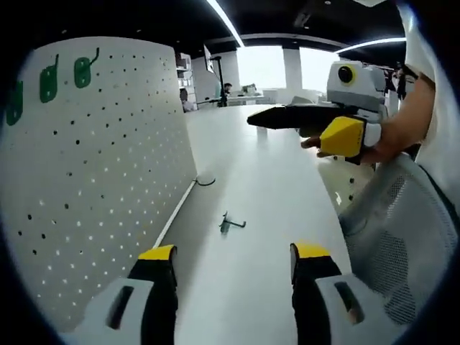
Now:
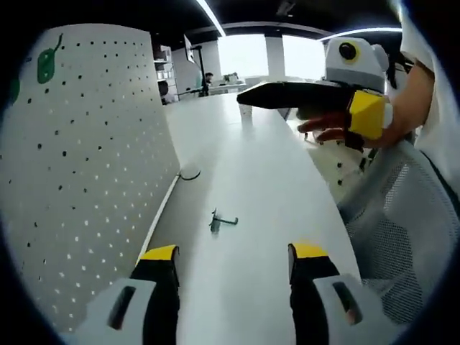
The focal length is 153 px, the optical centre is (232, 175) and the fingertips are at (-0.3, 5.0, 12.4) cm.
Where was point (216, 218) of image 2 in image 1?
[226, 220]
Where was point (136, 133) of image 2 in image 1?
[159, 139]
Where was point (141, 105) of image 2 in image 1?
[166, 115]
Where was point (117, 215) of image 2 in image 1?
[130, 220]
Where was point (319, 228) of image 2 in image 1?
[319, 236]
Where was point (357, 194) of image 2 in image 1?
[357, 206]
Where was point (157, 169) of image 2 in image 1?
[177, 174]
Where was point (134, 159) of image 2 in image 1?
[158, 163]
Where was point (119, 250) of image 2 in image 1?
[129, 252]
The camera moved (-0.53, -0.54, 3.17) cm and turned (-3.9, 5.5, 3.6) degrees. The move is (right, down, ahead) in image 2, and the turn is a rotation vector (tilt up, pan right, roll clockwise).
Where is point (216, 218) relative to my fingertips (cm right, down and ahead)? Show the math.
In image 1: (226, 220)
Lens distortion: small
Corrected for the turn = (226, 220) rotated by (3.9, -5.5, -3.6) degrees = (214, 210)
Parallax in y = 210 - 218 = -8 px, too small to triangulate
Depth: about 25.2 cm
Right of the camera: about -2.7 cm
Down from the camera: about 7.3 cm
From the fingertips = (right, down, depth) - fingertips = (-2.7, 7.3, 25.2) - (-0.3, 5.0, 12.4) = (-2.4, 2.3, 12.8) cm
Between the fingers? no
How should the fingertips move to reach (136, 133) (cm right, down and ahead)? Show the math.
In image 1: (159, 139)
Lens distortion: too large to triangulate
Depth: about 21.3 cm
Right of the camera: about -16.2 cm
Down from the camera: about -7.2 cm
From the fingertips = (right, down, depth) - fingertips = (-16.2, -7.2, 21.3) - (-0.3, 5.0, 12.4) = (-15.9, -12.2, 8.9) cm
Between the fingers? no
